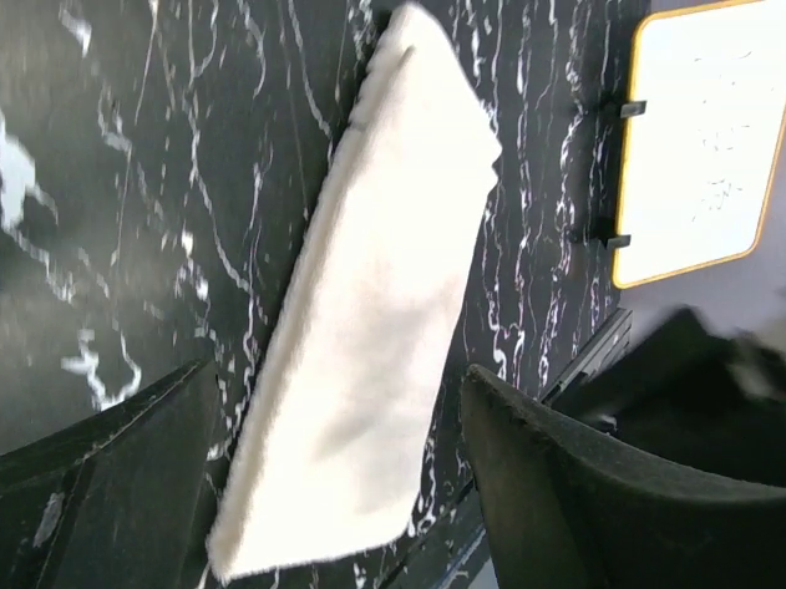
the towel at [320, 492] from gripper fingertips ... 176 millimetres.
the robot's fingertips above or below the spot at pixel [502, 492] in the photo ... Above.
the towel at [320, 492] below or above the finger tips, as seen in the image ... Below.
